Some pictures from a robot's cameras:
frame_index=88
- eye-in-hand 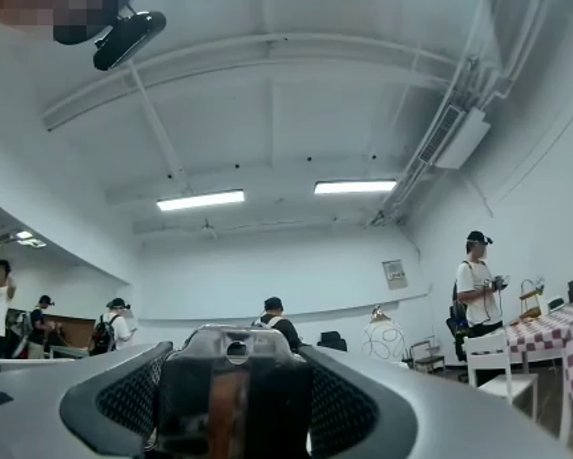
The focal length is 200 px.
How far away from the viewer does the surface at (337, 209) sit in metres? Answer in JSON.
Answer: {"value_m": 3.87}
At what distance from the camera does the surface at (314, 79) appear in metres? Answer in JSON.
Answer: {"value_m": 1.89}
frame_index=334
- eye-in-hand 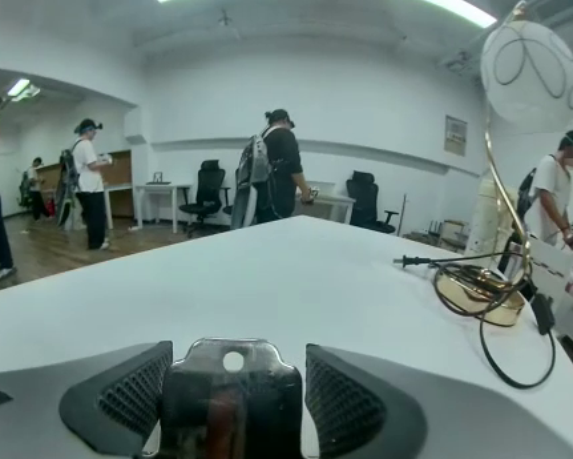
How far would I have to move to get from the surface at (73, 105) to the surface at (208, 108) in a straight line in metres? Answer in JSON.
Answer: {"value_m": 3.19}
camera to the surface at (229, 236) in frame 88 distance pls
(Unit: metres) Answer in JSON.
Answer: {"value_m": 3.63}
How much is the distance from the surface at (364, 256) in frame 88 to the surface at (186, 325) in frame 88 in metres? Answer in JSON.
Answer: {"value_m": 3.43}
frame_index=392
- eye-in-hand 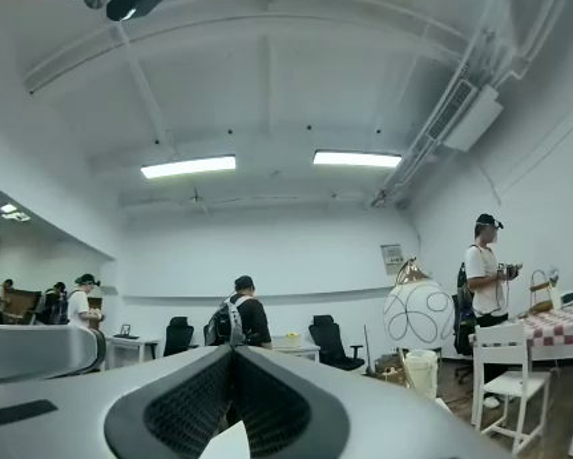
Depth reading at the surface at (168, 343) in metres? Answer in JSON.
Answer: {"value_m": 2.36}
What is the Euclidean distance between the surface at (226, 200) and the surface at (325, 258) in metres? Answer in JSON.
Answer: {"value_m": 1.87}
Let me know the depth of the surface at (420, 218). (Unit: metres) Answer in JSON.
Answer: {"value_m": 3.58}
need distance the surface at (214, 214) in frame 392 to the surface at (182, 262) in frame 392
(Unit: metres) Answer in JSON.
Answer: {"value_m": 1.01}
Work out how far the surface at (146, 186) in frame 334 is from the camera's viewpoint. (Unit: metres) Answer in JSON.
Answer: {"value_m": 2.44}
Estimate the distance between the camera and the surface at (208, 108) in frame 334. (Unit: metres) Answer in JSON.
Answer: {"value_m": 2.56}
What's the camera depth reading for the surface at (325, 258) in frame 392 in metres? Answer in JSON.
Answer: {"value_m": 3.32}
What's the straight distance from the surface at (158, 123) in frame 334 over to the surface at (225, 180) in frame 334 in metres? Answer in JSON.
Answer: {"value_m": 1.50}
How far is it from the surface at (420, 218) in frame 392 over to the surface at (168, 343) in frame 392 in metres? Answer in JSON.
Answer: {"value_m": 4.82}
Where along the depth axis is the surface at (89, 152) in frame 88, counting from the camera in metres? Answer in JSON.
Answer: {"value_m": 1.79}
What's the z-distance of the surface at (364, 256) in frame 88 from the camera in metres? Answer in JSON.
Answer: {"value_m": 3.74}
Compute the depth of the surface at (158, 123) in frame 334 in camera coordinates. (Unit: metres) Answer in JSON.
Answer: {"value_m": 2.59}
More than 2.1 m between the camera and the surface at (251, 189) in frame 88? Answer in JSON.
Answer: {"value": true}
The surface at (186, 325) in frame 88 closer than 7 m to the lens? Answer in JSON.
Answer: {"value": true}
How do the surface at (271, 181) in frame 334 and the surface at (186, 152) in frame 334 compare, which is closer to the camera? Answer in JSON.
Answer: {"value": "surface at (271, 181) in frame 334"}
